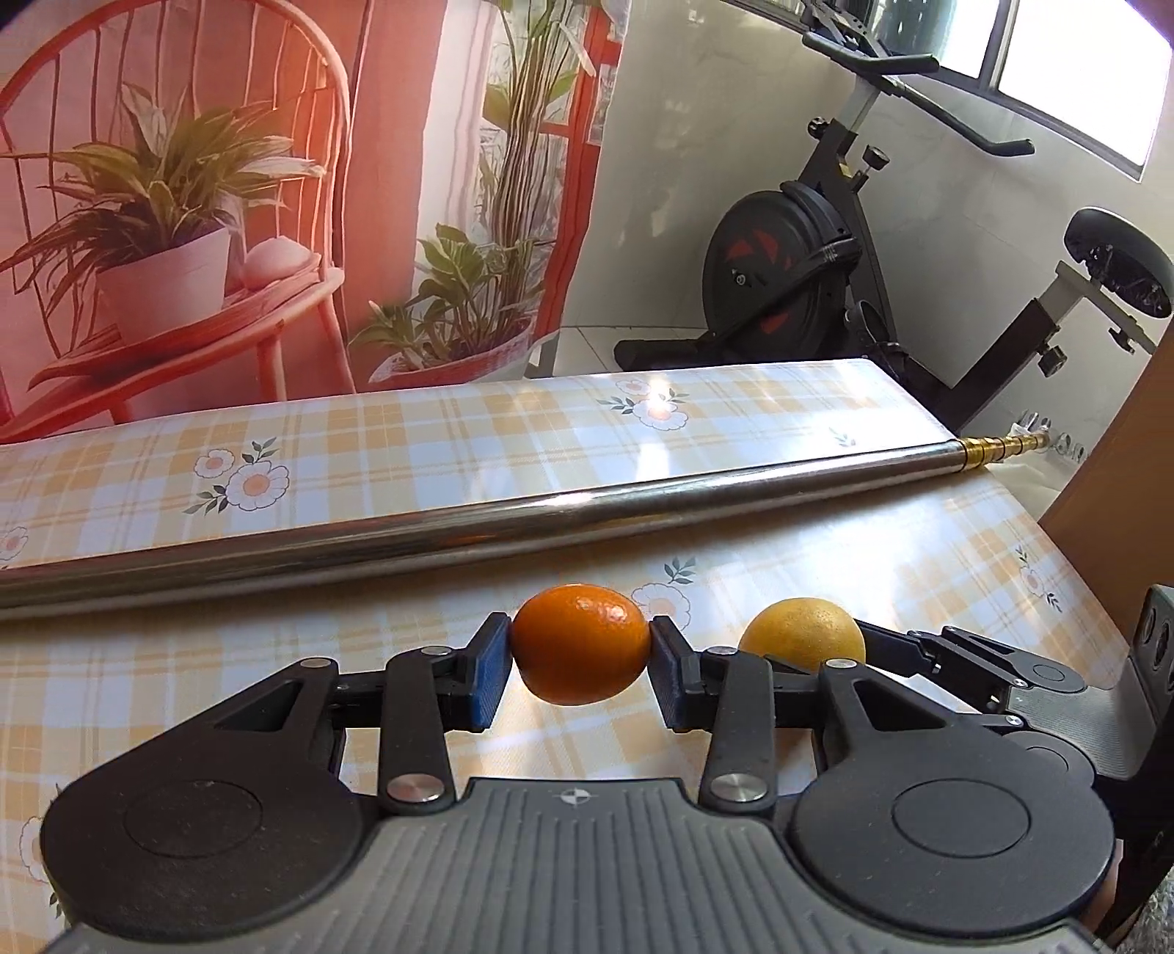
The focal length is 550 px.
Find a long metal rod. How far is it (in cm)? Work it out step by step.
Pixel: (499, 528)
Edges: (519, 498), (526, 552)
Apparent size = sqrt((526 - 519)**2 + (552 - 498)**2) = 54 px
True size ~ 2.6 cm
Distance from the camera = focal length * true size / apparent size = 550 * 2.6 / 54 = 26.5 cm
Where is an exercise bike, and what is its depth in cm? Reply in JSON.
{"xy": [792, 282], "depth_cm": 103.9}
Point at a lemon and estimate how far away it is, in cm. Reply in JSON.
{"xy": [805, 630], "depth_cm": 20.5}
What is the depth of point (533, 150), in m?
0.682
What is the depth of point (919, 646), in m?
0.209
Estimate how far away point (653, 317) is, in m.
1.503
